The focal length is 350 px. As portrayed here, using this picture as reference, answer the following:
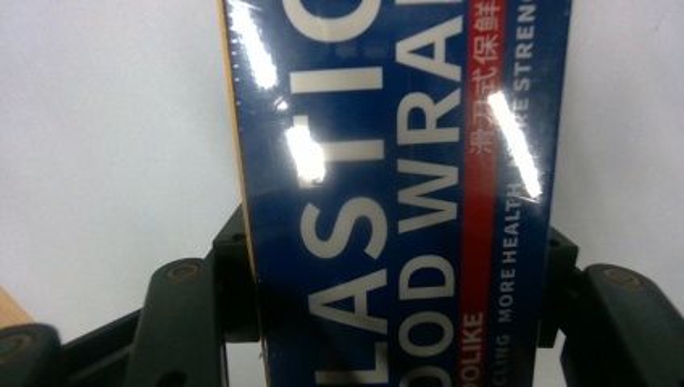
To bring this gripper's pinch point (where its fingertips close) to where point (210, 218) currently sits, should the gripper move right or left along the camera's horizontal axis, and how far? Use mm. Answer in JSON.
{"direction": "left", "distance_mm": 51}

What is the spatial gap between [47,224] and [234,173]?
0.06 metres

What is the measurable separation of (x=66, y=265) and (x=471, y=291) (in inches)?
5.06

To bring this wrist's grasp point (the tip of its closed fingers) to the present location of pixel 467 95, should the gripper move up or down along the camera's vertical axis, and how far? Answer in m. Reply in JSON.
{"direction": "up", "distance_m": 0.021}

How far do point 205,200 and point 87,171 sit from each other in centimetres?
3.7

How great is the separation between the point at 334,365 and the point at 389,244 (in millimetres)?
23

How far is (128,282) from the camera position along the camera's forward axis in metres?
0.12

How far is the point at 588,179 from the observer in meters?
0.11

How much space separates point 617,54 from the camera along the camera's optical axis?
4.07 inches

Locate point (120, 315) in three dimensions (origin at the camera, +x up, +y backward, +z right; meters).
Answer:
(-0.043, -0.122, -0.078)

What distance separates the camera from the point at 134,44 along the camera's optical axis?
0.10 meters

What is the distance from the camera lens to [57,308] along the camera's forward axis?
0.396 ft

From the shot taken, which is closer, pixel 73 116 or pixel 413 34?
pixel 413 34

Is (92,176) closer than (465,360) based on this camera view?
No

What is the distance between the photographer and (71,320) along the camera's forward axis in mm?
122

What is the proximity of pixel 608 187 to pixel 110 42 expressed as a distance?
0.16 meters

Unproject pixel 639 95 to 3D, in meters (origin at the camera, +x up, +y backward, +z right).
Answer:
(0.030, -0.107, 0.092)

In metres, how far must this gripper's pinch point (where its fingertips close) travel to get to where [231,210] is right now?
0.04

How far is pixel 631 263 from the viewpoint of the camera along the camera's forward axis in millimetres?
124

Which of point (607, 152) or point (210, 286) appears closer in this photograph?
point (210, 286)

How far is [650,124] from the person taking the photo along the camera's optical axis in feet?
0.36

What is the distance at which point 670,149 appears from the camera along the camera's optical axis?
0.368 ft

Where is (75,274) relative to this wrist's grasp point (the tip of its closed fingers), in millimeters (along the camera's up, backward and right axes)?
(-19, -5, -99)

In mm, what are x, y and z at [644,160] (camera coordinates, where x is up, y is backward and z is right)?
(11, -113, 99)

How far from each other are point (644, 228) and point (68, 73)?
190 millimetres
